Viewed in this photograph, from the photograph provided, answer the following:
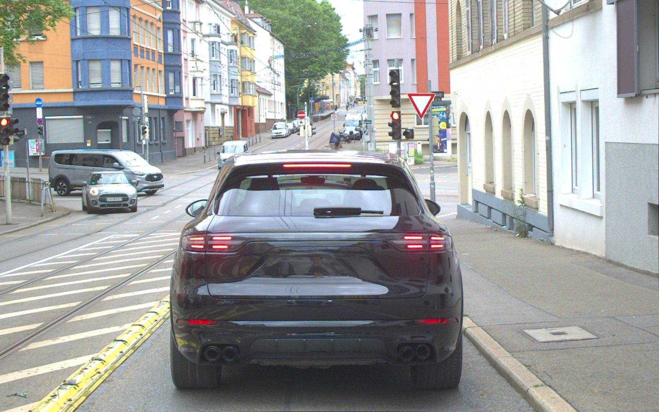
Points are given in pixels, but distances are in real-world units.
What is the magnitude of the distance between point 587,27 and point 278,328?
1269cm

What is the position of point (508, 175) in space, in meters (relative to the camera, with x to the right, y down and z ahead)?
(4.17, -0.60, 27.14)

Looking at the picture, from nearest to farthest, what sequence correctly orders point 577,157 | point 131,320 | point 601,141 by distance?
point 131,320
point 601,141
point 577,157

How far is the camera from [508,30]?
26.5m

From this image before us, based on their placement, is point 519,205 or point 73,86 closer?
point 519,205

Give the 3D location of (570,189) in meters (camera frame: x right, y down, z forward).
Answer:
(4.15, -0.22, 20.10)

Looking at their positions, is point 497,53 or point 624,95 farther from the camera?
point 497,53

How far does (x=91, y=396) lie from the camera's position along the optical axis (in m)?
7.86

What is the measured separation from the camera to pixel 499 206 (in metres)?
28.5

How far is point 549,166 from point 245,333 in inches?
614

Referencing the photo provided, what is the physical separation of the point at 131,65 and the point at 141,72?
143cm

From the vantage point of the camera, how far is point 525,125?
80.2ft

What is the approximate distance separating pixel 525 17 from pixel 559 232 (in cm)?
554

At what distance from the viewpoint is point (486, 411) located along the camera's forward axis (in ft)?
24.7

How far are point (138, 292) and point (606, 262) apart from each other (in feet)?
21.9

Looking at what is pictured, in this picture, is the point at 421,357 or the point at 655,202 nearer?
the point at 421,357

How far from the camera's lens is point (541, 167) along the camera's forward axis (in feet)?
77.5

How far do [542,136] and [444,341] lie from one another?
1673 centimetres

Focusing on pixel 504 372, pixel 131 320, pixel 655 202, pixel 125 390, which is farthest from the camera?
pixel 655 202

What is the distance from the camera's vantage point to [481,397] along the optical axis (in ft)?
25.0

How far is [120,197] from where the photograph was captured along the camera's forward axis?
1577 inches

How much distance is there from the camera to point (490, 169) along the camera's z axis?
29.9 meters

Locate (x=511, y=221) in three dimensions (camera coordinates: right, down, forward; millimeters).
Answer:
(4149, 434, 26449)
